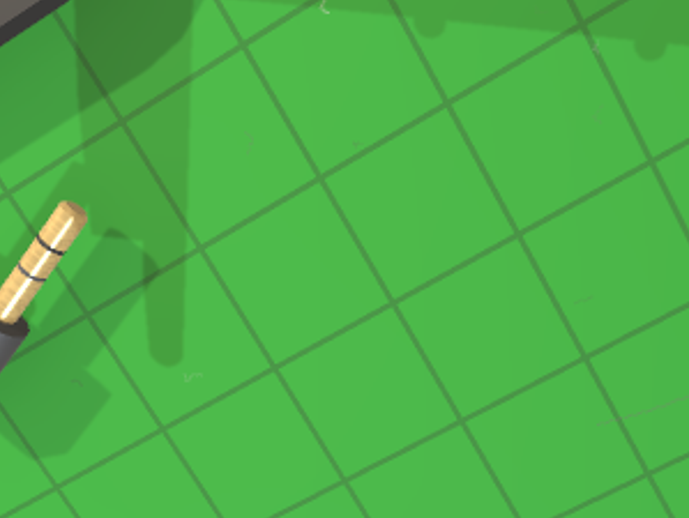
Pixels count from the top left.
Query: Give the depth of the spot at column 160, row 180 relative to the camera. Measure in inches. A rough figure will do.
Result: 8 in.
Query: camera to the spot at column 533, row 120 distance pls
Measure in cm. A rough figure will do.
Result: 20 cm.
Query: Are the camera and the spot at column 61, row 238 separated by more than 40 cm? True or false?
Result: False.
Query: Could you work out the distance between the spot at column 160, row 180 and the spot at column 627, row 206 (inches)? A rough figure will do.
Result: 4 in.
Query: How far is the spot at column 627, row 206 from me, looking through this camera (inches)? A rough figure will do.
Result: 8 in.
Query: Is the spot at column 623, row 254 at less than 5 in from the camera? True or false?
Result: False.
